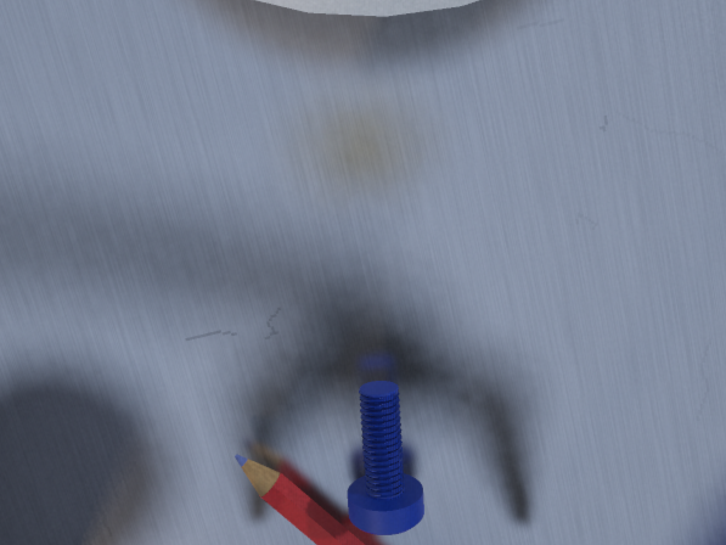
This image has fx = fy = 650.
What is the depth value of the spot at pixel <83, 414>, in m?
0.168 metres
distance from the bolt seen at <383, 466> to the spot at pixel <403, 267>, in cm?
4.8 centimetres
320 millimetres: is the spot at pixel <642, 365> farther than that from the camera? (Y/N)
N
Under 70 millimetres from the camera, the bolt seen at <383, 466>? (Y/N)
N
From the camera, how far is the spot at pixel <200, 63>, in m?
0.152 metres
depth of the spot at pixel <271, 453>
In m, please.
0.170 metres
